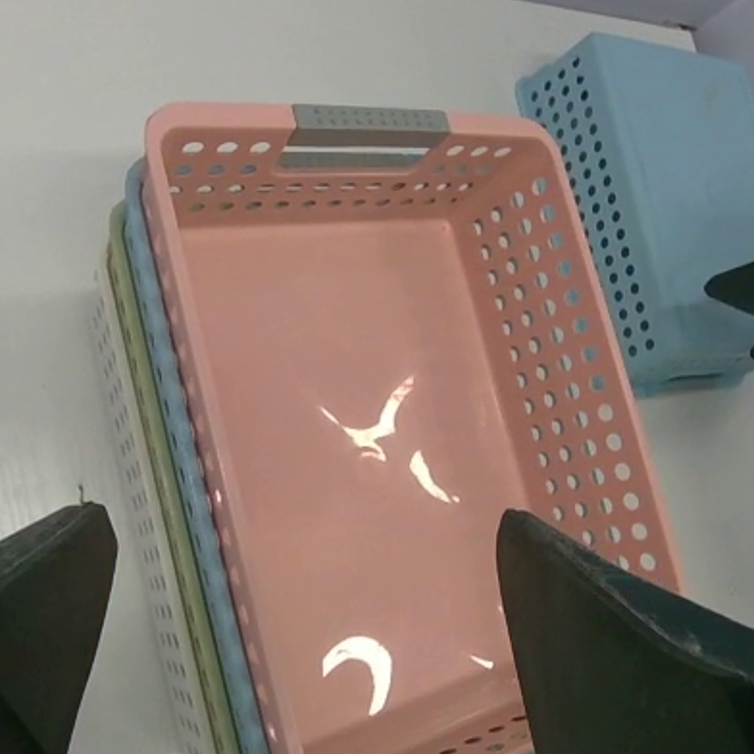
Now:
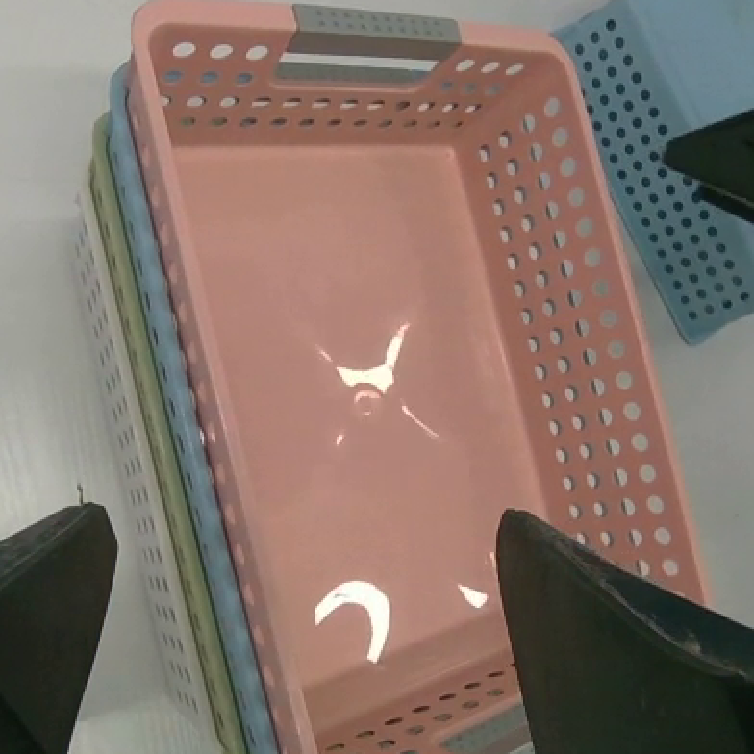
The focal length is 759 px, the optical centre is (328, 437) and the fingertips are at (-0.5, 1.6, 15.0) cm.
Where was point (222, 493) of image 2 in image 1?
[228, 555]
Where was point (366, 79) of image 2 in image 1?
[363, 165]
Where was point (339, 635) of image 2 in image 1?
[341, 691]
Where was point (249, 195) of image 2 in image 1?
[254, 270]
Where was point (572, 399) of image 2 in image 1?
[566, 459]
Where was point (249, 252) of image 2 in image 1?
[255, 324]
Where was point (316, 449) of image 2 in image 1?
[318, 509]
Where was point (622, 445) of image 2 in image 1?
[614, 502]
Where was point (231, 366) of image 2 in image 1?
[234, 436]
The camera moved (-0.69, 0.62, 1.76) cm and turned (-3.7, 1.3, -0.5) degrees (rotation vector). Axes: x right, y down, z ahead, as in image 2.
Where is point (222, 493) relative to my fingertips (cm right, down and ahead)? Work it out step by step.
In image 1: (228, 555)
Lens distortion: small, but the point shifts too little to triangulate reliably
Depth by eye ≈ 26.4 cm
Right of the camera = (x - centre x) * depth / focal length = (222 - 328) * 26.4 / 759 = -3.7 cm
Down from the camera = (y - centre y) * depth / focal length = (493 - 437) * 26.4 / 759 = 1.9 cm
From the fingertips = (right, down, depth) - fingertips = (-3.7, 1.9, 26.4) - (-0.5, 1.6, 15.0) = (-3.2, 0.3, 11.4) cm
If I closed now, would that point be between the fingertips? no
